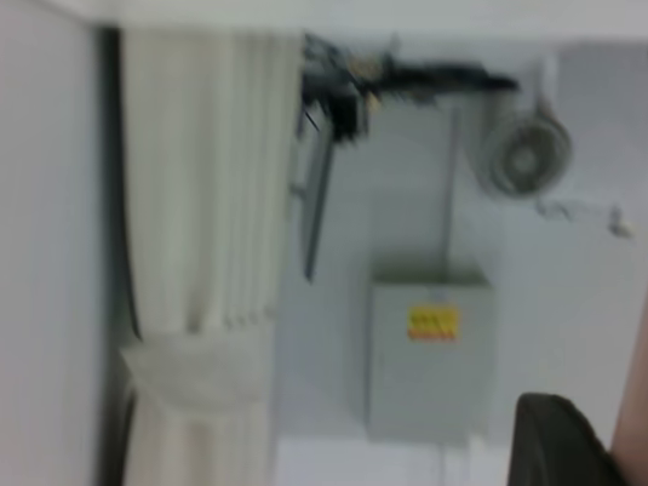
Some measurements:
nearer item, the spot at (411,377) vs the spot at (191,396): spot at (191,396)
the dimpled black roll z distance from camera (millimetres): No dimpled black roll in view.
distance from camera to the curtain (millimetres): 809
